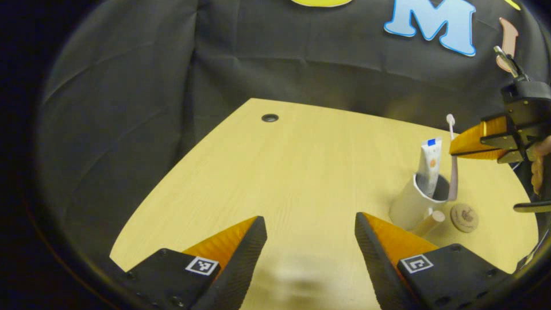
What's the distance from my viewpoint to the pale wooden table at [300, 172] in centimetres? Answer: 37.9
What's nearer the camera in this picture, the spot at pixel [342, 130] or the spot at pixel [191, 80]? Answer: spot at pixel [342, 130]
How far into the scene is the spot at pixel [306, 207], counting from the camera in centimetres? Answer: 30.8
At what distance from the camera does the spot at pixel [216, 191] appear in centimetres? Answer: 34.0
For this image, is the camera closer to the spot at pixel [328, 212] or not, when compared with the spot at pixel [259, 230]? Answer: nope
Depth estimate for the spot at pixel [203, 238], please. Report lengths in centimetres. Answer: 25.6
